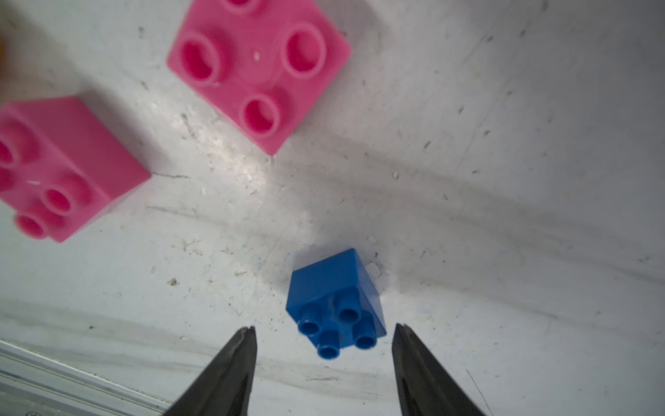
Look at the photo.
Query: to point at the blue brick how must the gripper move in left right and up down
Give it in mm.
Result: Right by 3mm, then up by 21mm.
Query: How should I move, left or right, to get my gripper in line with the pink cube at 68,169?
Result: Left.
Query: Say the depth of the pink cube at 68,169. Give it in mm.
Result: 66mm.
